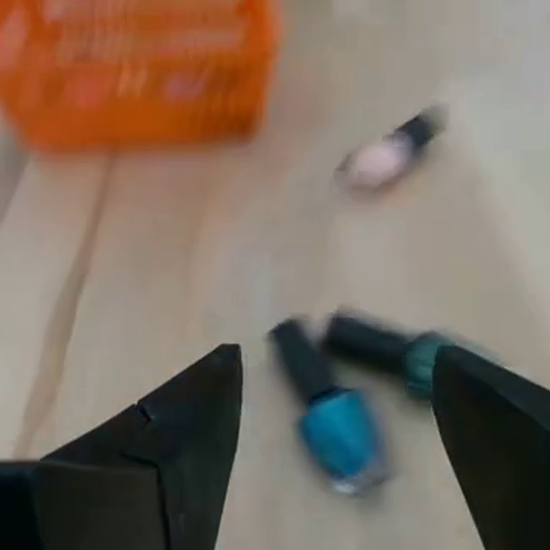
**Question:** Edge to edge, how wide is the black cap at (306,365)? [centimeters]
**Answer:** 1.3 centimeters

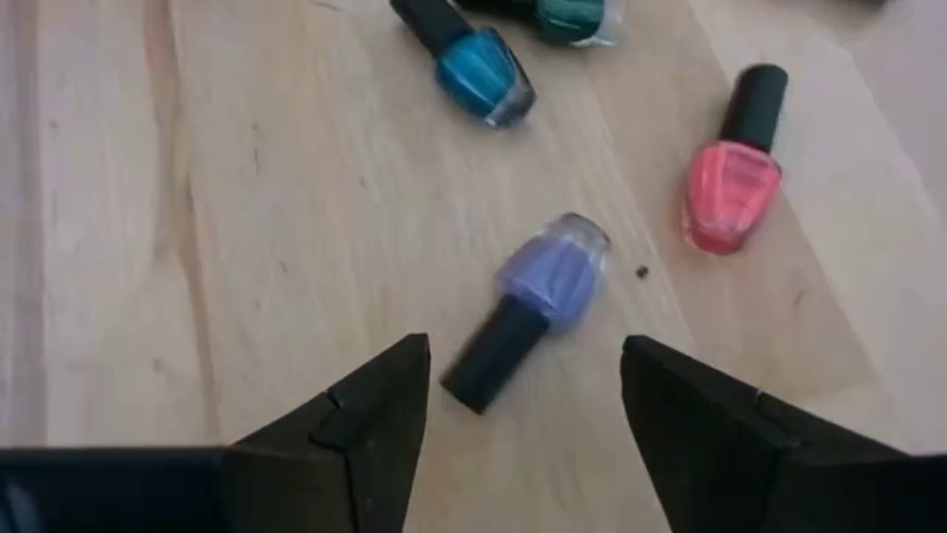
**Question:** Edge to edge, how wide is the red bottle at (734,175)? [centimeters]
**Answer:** 2.1 centimeters

